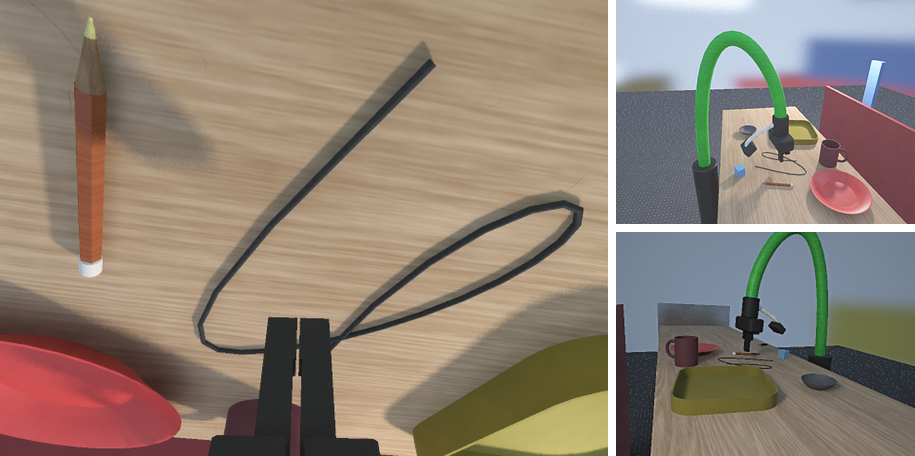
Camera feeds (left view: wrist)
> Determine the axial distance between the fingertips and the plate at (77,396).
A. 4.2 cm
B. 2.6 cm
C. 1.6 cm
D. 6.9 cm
A. 4.2 cm
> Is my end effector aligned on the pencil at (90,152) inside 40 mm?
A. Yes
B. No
B. No
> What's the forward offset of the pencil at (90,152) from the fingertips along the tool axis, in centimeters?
2.4 cm.
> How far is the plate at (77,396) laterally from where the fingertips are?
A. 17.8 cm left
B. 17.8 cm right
A. 17.8 cm left
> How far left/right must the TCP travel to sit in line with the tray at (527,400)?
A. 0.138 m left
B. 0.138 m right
B. 0.138 m right
